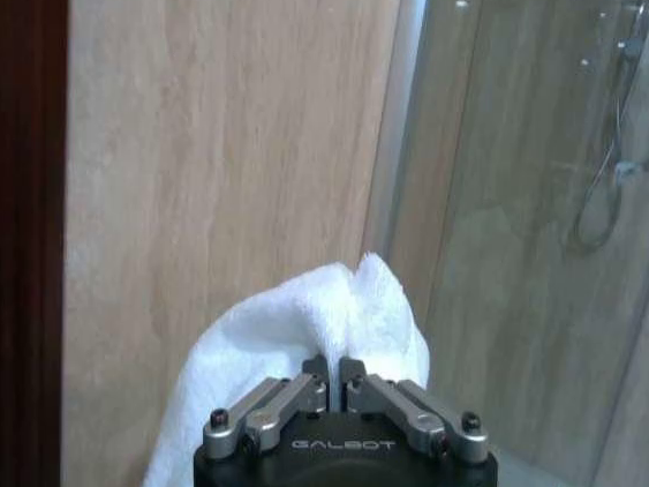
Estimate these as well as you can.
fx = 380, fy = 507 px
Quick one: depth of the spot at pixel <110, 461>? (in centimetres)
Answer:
30.6 centimetres
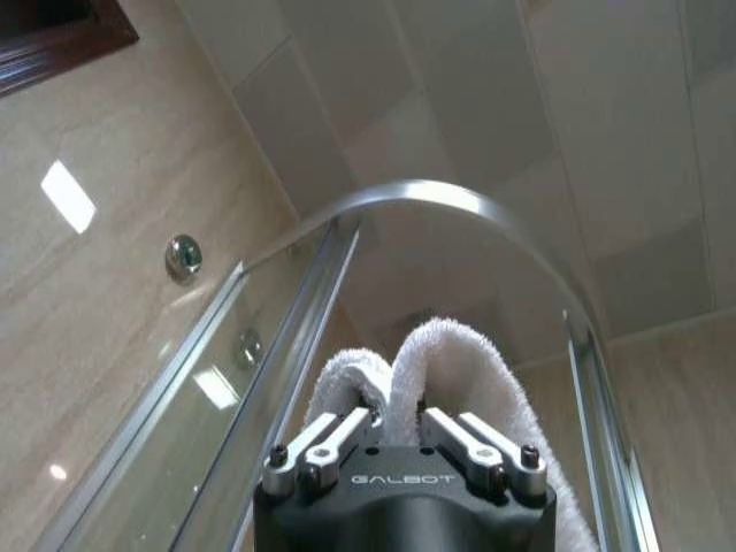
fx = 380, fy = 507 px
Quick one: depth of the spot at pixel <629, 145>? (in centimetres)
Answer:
99.9 centimetres
